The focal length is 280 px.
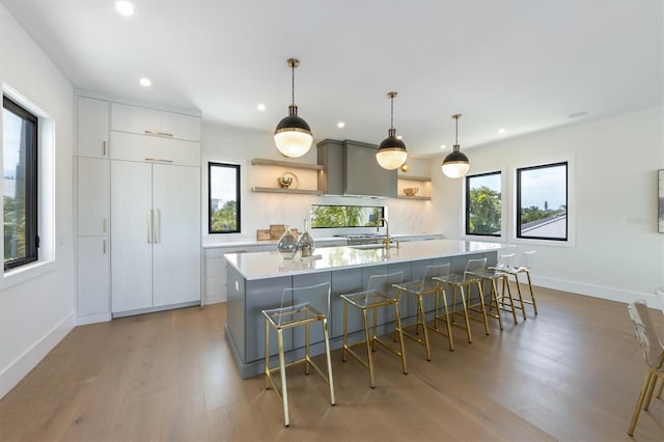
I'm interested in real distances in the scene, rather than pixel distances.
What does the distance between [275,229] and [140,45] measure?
310 centimetres

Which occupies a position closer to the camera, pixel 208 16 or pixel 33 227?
pixel 208 16

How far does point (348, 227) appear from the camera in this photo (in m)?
5.86

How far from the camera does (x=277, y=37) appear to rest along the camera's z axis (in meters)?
2.28

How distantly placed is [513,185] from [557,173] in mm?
660

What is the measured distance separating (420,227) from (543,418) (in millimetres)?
5426

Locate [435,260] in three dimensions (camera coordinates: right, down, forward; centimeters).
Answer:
(126, 49, 340)

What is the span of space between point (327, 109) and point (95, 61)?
2.46 m

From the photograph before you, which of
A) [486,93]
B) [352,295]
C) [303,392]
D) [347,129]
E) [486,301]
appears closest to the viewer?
[303,392]

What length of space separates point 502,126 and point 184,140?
189 inches

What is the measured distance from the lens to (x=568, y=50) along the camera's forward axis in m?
2.42

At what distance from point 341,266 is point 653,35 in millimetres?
3114

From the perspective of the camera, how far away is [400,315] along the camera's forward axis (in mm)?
3059

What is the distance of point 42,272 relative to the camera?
2.47 metres

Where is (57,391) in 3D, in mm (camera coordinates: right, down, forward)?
(-1981, 1232, 2006)

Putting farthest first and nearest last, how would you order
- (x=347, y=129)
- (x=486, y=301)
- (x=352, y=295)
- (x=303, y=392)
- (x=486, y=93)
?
(x=347, y=129) > (x=486, y=301) > (x=486, y=93) > (x=352, y=295) > (x=303, y=392)

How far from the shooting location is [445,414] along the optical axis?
5.83 ft

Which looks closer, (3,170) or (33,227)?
(3,170)

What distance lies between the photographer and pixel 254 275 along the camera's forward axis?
1.96 metres

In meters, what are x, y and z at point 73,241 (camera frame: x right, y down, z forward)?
(-2.92, 0.23, 3.14)

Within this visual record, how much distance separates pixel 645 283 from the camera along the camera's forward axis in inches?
151

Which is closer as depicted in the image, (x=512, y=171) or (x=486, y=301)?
(x=486, y=301)

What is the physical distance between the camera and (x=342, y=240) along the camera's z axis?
5.12 m
